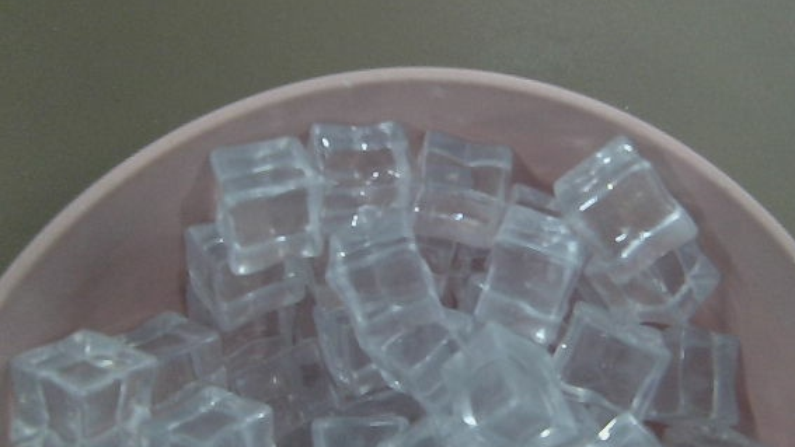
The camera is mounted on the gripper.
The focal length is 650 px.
Judging by the image, how wide do you think the ice at column 269, row 182 is?
(A) 2.4 centimeters (B) 1.1 centimeters
A
In this picture, how far from the camera is the ice at column 269, row 182?
(A) 7.7 centimeters (B) 15.1 centimeters
B
